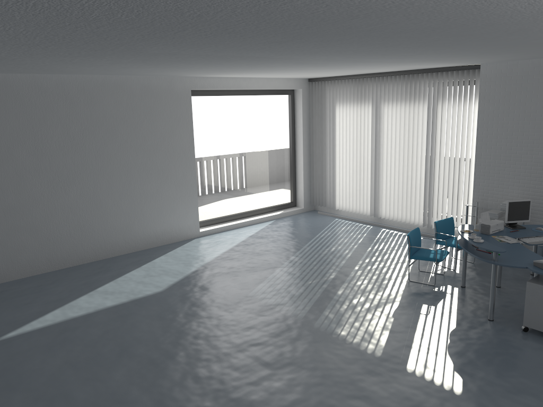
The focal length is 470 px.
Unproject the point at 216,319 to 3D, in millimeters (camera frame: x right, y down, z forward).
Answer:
(-691, 1466, 5923)

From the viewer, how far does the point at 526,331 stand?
5375 mm

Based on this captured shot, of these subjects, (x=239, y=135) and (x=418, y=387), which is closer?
(x=418, y=387)

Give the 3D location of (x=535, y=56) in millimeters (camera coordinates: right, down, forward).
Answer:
(3815, -2124, 6787)

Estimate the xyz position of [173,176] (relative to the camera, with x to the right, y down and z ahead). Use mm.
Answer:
(-1900, -520, 9134)

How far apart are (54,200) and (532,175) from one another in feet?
25.6

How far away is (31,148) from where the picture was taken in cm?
743

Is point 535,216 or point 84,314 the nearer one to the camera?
point 84,314

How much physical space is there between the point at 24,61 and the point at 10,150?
93.3 inches

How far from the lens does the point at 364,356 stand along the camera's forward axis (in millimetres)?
4972

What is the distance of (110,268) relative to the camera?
7.92m

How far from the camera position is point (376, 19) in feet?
10.8

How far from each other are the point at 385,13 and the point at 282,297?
4338 mm

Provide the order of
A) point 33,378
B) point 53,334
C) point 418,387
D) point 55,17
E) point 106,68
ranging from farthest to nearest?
point 106,68
point 53,334
point 33,378
point 418,387
point 55,17

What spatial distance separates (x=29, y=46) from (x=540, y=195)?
7.41 meters

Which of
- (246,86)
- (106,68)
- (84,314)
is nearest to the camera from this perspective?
(84,314)

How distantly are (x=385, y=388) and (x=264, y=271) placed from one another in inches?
137

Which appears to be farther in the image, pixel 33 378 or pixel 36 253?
pixel 36 253

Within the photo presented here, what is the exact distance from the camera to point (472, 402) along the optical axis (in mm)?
4166

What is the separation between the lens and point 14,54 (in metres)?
4.69

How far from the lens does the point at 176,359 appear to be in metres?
5.03

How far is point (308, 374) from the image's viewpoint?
15.3ft

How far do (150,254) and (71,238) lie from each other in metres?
1.39
